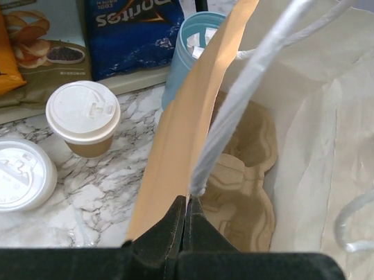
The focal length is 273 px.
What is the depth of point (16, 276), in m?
0.032
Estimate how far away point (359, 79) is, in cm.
21.9
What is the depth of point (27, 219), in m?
0.365
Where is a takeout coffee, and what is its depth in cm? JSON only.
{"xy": [83, 118], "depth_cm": 33.2}
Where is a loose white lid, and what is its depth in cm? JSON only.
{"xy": [10, 173], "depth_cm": 33.5}
